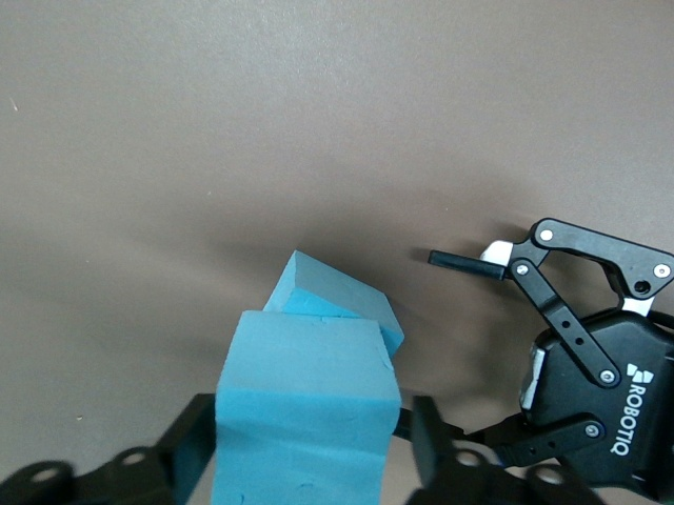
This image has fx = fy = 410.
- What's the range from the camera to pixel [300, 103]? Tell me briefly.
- Roughly 8.6 inches.
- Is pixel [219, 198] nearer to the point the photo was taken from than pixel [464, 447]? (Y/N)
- N.
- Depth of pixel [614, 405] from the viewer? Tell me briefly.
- 6.9 inches, roughly.
